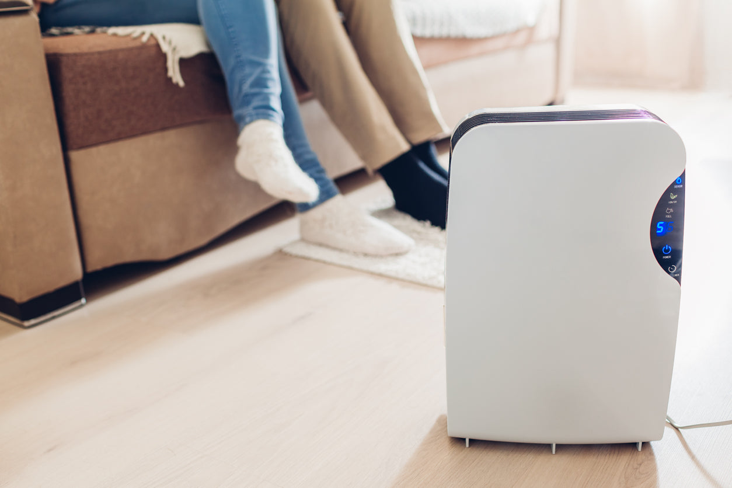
Input: The air purifier device — how wide is it in reality?
a. 0.3m
b. 0.2m
Output: a.
Input: For my lab report, what is the width of the white slipper sock at x=351, y=230? In m, please. No need to be exact.
Output: 0.1m
Input: what depth is the couch cushion at x=129, y=88 at
a. 0.9m
b. 2.0m
Output: b.
Input: Seen from the camera, which is farther off, the white slipper sock at x=351, y=230 or the air purifier device?
a. the air purifier device
b. the white slipper sock
Output: b.
